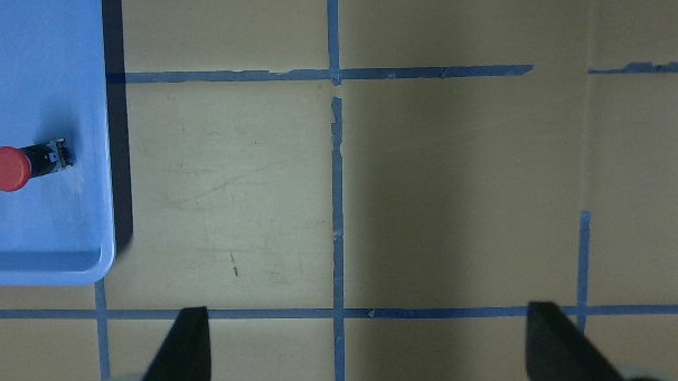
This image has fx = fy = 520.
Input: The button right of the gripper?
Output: No
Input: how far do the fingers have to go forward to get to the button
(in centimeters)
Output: Around 27.3cm
